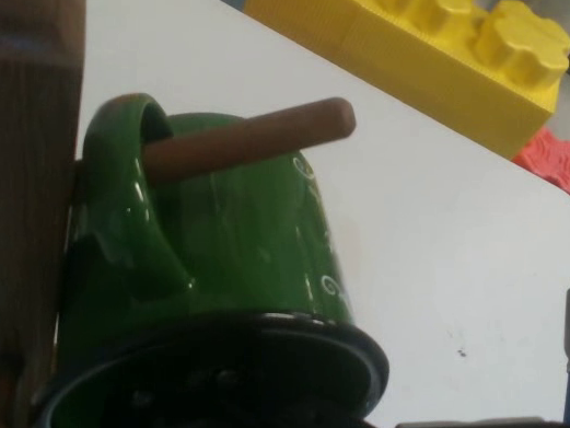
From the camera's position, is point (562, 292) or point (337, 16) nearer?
point (562, 292)

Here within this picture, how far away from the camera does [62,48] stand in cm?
10.8

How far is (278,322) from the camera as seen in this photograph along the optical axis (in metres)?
0.15

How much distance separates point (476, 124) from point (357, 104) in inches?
15.64

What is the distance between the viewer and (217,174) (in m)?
0.17

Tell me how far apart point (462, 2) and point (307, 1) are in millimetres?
209

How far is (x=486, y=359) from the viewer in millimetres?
494

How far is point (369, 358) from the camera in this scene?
0.16m

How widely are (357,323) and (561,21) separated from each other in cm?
75.2

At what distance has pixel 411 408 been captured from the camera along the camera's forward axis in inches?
17.73

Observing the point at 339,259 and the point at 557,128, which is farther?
the point at 557,128

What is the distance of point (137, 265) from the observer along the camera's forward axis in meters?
0.15

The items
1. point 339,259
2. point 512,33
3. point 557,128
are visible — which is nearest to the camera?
point 339,259

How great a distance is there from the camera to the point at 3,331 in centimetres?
17.2

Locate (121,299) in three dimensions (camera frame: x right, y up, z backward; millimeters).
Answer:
(-37, -19, -151)

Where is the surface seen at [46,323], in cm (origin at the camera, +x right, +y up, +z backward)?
(-6.2, -2.8, -17.5)

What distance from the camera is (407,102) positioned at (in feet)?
3.18

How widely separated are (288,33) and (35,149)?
0.87m

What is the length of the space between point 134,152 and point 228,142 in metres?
0.02

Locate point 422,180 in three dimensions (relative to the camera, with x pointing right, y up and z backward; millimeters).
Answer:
(122, 30, -584)

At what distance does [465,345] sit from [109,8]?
40.7 cm

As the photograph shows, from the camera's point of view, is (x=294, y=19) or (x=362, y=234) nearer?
(x=362, y=234)

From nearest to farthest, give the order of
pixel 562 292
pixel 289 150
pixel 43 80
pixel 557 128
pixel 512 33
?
1. pixel 43 80
2. pixel 289 150
3. pixel 562 292
4. pixel 512 33
5. pixel 557 128
